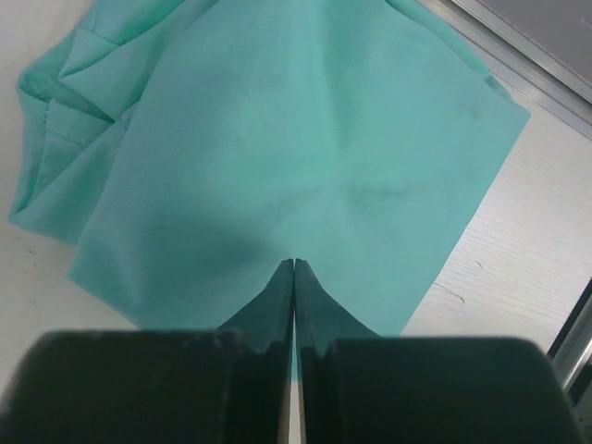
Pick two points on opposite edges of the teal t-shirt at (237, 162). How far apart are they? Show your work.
Physical size ≈ 23.9 cm
Endpoints: (23, 156), (497, 171)
Size in the image = sqrt((497 - 23)^2 + (171 - 156)^2) = 474 px
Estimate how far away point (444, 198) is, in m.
0.195
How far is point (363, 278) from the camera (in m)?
0.186
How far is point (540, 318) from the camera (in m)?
0.282
